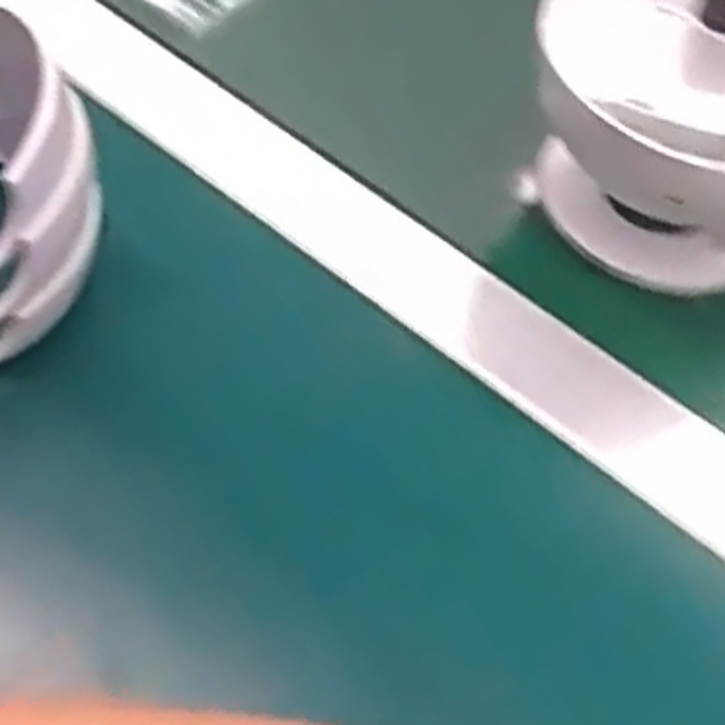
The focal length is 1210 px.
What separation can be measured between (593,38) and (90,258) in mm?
195

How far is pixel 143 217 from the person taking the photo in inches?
17.06

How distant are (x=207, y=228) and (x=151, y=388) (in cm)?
6.0

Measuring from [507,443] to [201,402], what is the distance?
0.348 ft

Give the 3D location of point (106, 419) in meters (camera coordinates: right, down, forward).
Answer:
(-0.087, 0.019, 0.417)

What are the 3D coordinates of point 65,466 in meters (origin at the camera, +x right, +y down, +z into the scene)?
(-0.101, 0.035, 0.418)

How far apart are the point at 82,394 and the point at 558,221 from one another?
18.9 centimetres

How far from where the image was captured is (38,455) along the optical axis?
41.6cm

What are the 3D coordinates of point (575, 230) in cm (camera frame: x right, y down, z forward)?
(8.3, -5.1, 46.7)

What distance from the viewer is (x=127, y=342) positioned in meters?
0.416

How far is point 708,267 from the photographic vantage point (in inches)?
18.13

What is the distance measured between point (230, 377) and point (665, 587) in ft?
0.521

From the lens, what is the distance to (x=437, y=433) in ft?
1.394

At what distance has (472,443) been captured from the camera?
424 mm

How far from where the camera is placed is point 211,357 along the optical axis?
16.44 inches

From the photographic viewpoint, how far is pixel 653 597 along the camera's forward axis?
40.0cm

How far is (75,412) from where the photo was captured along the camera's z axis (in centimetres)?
41.6
